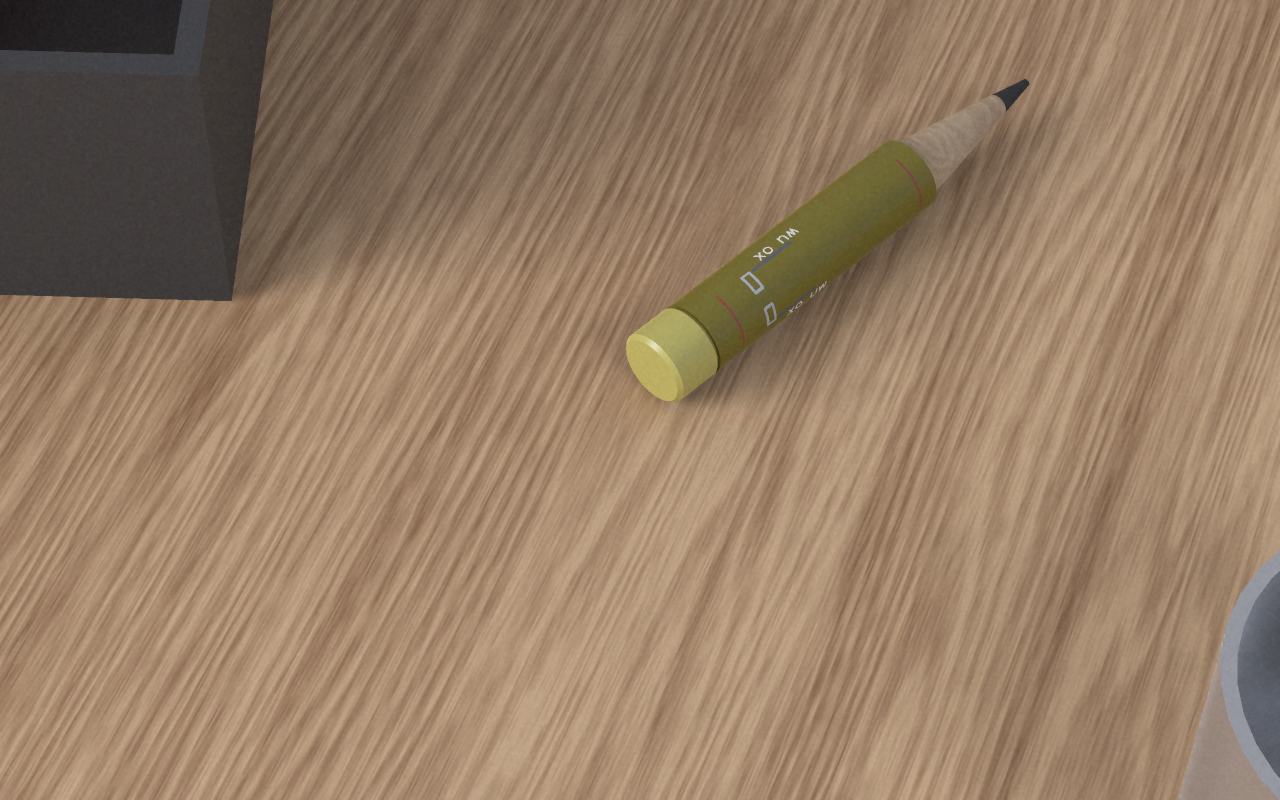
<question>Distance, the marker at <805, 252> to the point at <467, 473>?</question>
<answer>0.092m</answer>
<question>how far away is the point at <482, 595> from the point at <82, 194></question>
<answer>0.127m</answer>
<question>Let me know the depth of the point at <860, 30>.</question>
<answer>0.791m</answer>
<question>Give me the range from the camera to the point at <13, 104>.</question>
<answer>0.687m</answer>
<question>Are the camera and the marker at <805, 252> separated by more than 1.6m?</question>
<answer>No</answer>
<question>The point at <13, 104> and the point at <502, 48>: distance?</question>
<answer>0.144m</answer>
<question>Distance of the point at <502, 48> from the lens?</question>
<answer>0.787m</answer>
